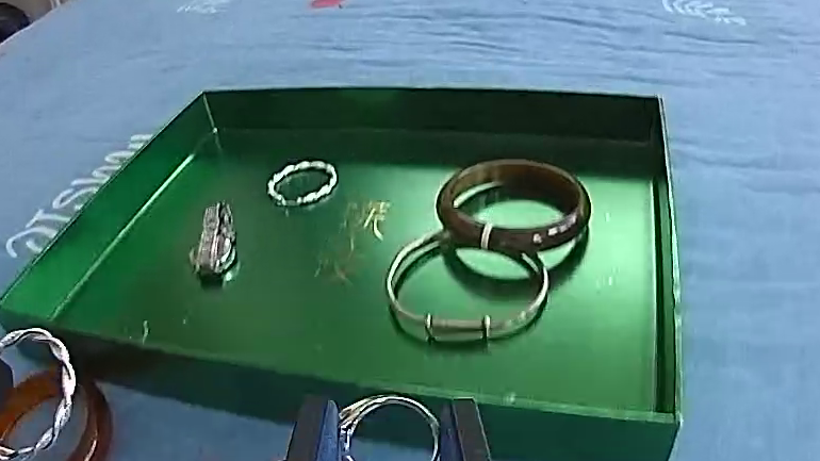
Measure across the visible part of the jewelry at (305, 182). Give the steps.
Real size ~ 4.2 cm
Edges: (268, 191), (337, 175)
Size in the image = sqrt((337 - 268)**2 + (191 - 175)**2) = 71 px
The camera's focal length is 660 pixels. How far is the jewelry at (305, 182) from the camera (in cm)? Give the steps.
Distance = focal length * real size / size in the image = 660 * 4.2 / 71 = 39.0 cm
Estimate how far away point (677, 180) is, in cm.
33.6
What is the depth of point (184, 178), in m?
0.405
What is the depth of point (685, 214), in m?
0.313
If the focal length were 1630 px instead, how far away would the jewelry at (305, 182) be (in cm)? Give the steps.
Distance = focal length * real size / size in the image = 1630 * 4.2 / 71 = 96.4 cm
